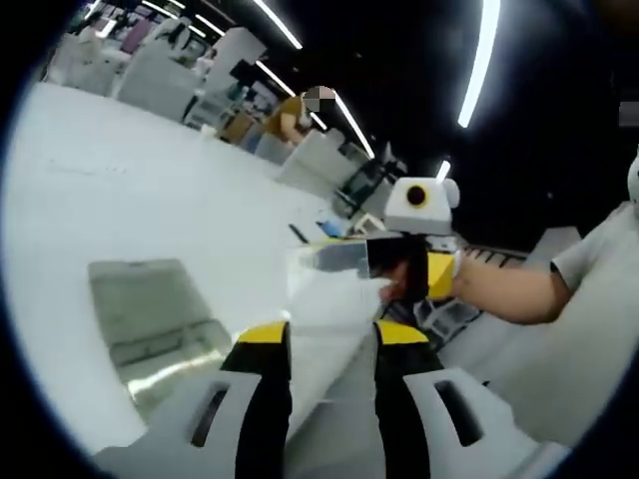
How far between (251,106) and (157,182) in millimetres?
4576

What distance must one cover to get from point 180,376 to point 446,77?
356.0 cm

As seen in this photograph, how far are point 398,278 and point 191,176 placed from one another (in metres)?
0.630

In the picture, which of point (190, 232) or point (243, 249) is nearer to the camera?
point (190, 232)

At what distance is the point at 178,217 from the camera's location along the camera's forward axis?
14.89 inches

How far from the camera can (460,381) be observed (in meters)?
0.047

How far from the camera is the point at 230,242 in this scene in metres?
0.460

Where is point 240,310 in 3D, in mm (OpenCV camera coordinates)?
(-156, 138, 332)

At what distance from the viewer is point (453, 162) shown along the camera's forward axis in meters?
3.812

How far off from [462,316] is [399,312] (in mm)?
1046

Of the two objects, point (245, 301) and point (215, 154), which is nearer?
point (245, 301)

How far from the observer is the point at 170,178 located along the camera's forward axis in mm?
442

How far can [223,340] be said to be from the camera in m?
0.227

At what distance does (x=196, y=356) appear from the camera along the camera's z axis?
204 millimetres

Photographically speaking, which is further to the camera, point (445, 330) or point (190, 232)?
point (445, 330)

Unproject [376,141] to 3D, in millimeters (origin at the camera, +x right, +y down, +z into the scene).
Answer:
(1328, -2508, 5397)

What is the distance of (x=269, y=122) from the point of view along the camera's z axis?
142.1 centimetres
